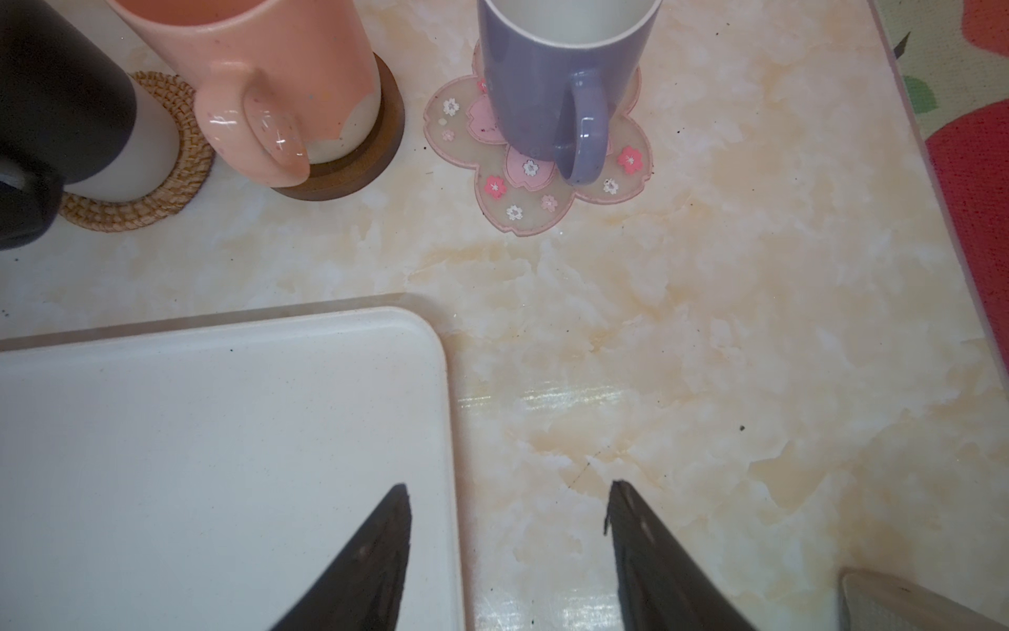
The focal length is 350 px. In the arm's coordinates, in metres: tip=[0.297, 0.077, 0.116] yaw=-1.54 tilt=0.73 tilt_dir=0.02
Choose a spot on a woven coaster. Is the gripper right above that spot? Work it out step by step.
Woven coaster: pixel (164, 211)
Going straight down, the gripper lands at: (506, 456)
Offset right in the image ≈ -0.218 m
Offset up in the image ≈ 0.135 m
Image right, in the arm's axes = (cos(yaw), sin(yaw)) = (cos(-1.54), sin(-1.54)) = (0.031, -1.000)
Image up, in the arm's axes = (-sin(yaw), cos(yaw)) = (1.000, 0.031)
Move = offset right × image right + offset up × image up = -0.218 × (0.031, -1.000) + 0.135 × (1.000, 0.031) = (0.128, 0.222) m
Target = tip + move = (0.297, 0.077) + (0.128, 0.222) = (0.425, 0.299) m
Length of the move = √(0.128² + 0.222²) = 0.256 m
Lined up (within 0.02 m)? 0.256 ≥ 0.02, so no
